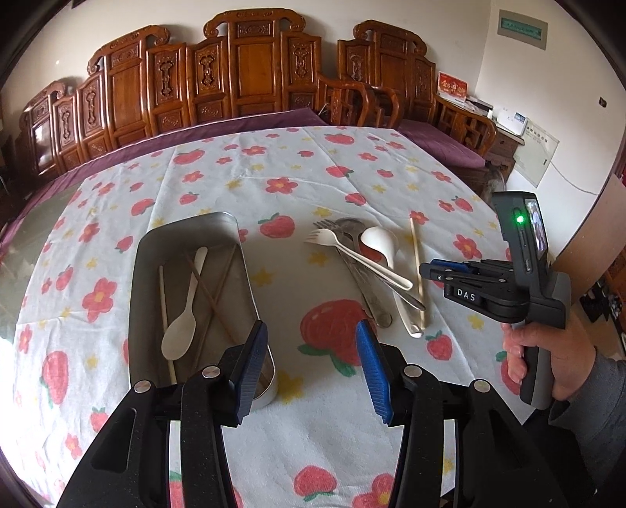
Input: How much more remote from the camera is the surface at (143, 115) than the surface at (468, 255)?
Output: 49.6 centimeters
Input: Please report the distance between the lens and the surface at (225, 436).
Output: 16.1 centimeters
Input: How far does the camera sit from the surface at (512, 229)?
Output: 13.6 centimeters
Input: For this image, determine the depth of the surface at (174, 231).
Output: 25.1 centimeters
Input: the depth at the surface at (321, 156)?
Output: 48.1 centimeters
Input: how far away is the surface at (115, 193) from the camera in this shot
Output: 37.9 centimeters
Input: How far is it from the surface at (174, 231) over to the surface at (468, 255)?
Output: 42.0 centimeters
